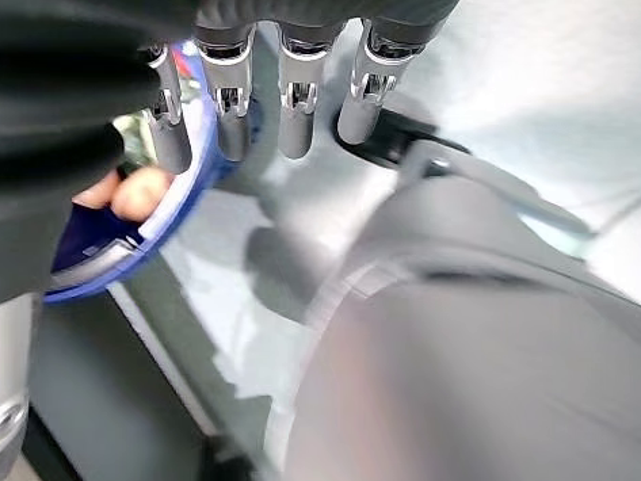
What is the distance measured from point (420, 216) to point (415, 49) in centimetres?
10.6

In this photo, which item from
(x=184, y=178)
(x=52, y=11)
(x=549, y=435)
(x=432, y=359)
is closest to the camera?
(x=52, y=11)

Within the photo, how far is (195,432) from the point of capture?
30.09 inches

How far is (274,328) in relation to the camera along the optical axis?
29.98 inches

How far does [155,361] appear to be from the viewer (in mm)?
775

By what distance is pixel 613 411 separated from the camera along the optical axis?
0.110 m

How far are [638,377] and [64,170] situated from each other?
141 mm

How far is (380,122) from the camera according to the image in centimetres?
64.7

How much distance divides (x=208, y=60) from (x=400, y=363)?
4.34 inches

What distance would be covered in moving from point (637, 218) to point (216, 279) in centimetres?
63.1

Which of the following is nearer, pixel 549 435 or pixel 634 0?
pixel 549 435

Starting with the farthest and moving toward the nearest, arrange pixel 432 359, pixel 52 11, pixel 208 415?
pixel 208 415
pixel 432 359
pixel 52 11

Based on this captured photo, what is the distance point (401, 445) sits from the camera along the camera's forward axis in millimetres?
108

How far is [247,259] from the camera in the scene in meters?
0.734

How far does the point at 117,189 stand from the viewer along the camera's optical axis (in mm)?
498

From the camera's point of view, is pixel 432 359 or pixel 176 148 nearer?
pixel 432 359

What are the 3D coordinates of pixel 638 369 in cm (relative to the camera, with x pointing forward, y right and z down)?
(12.5, 8.3, 3.4)

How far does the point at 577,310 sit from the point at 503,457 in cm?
7.1

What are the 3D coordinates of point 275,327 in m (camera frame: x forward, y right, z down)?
(0.760, -0.079, 0.155)

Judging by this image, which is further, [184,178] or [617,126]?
[617,126]

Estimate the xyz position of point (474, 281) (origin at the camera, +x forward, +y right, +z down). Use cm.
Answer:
(16.6, 5.6, 1.5)

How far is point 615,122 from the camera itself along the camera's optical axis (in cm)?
64.0
